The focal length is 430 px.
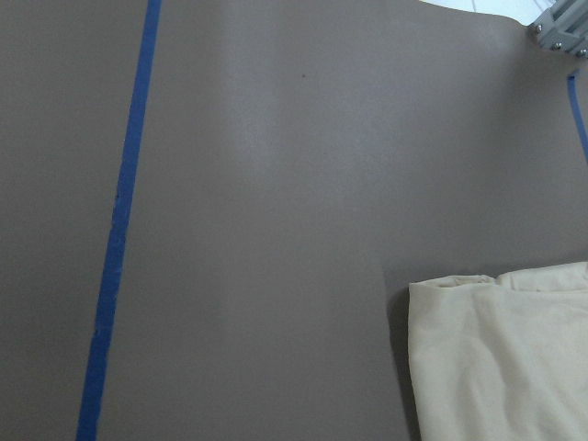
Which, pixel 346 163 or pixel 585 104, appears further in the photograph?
pixel 585 104

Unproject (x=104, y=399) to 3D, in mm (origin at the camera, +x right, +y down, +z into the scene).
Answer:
(-101, 94, 227)

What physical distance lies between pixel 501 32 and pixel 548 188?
17.1 centimetres

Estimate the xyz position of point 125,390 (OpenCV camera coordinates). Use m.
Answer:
(-0.092, 0.091, 0.232)

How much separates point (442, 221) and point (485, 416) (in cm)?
13.6

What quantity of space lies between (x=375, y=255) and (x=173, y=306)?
140 millimetres

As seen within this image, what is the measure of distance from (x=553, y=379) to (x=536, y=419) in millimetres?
37

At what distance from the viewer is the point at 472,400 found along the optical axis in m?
0.28

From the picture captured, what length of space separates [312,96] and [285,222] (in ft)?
0.36

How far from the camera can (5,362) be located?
0.22 meters

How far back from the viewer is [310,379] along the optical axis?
0.850 ft

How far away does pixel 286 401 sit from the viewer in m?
0.25

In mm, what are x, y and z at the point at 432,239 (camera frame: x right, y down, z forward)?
(103, 12, 318)

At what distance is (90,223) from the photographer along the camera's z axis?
0.26 meters

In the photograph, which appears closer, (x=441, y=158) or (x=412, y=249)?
(x=412, y=249)

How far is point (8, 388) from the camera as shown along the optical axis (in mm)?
218

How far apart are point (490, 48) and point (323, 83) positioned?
18.9 centimetres

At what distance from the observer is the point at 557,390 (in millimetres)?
297

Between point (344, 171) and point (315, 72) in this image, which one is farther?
point (315, 72)

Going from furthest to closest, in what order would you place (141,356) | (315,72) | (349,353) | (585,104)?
(585,104) > (315,72) > (349,353) > (141,356)

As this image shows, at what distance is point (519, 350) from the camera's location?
0.30m

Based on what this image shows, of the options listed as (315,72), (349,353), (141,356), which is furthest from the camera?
(315,72)

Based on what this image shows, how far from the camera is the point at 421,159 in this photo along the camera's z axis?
342 millimetres
